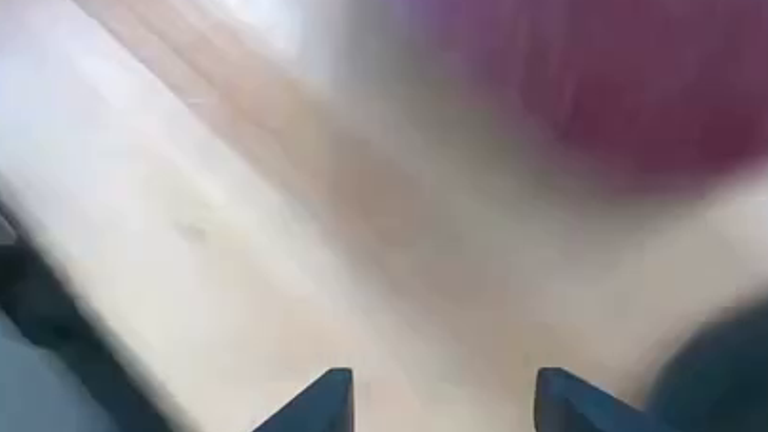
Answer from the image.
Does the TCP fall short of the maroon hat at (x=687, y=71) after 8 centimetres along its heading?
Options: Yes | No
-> No
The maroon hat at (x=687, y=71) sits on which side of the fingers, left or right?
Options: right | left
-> right
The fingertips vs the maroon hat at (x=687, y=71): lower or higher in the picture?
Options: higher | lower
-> lower
